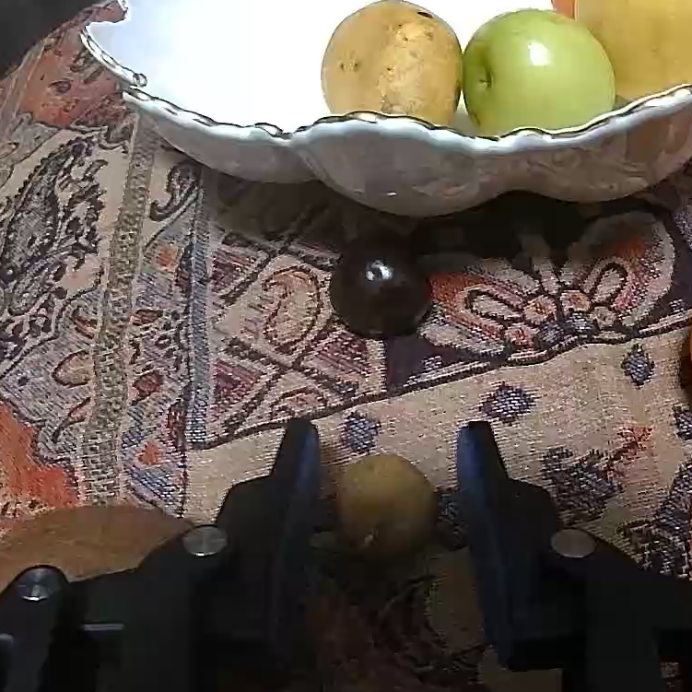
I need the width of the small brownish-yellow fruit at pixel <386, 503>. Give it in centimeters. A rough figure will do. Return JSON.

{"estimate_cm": 2}

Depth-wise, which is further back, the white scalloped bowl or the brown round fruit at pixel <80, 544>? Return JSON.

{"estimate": "white scalloped bowl"}

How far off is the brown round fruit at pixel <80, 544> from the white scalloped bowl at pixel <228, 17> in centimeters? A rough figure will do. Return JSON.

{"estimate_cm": 22}

